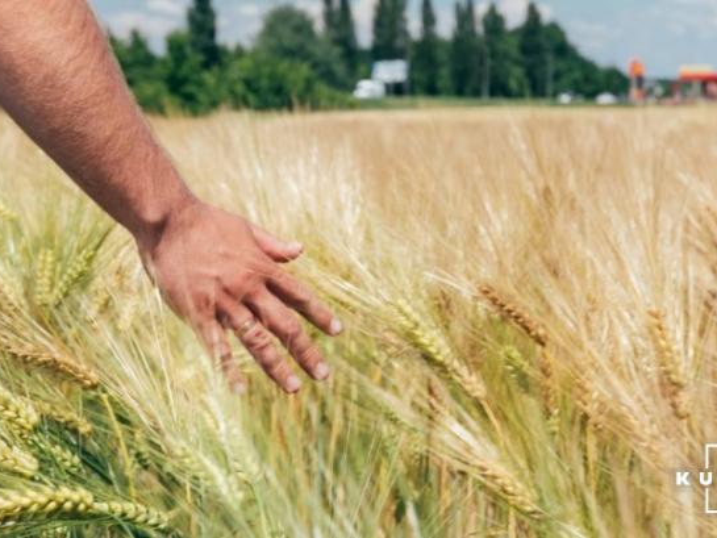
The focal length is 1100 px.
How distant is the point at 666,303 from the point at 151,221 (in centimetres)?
59

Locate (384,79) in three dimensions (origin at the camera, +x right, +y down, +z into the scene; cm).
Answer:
(156, -1130, 6541)

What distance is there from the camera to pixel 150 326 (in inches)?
55.3

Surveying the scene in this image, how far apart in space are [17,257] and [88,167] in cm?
68

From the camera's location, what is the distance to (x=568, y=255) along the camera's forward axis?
4.58 ft

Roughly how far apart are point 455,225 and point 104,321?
539 millimetres

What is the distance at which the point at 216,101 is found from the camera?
21.3 m

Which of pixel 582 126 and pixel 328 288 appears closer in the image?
pixel 328 288

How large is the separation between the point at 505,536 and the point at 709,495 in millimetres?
219

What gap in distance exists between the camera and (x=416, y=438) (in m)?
1.25

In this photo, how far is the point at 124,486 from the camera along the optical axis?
1.12 metres

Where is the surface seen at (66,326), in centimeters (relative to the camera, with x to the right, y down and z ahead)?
(-36, 7, 133)

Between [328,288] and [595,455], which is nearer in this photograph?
[595,455]

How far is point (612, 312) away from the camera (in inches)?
49.0

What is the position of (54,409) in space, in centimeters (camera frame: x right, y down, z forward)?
(-32, 15, 114)

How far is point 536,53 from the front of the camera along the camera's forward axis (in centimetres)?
6181

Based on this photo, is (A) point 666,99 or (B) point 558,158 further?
(A) point 666,99

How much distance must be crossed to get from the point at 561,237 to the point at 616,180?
774mm

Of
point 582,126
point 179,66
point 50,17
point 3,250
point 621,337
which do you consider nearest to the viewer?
point 50,17

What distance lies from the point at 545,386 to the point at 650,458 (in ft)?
0.67

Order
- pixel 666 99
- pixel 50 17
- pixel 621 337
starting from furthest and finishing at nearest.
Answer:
pixel 666 99
pixel 621 337
pixel 50 17

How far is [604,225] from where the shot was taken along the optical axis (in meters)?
1.50

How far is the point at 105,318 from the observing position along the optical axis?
4.69ft
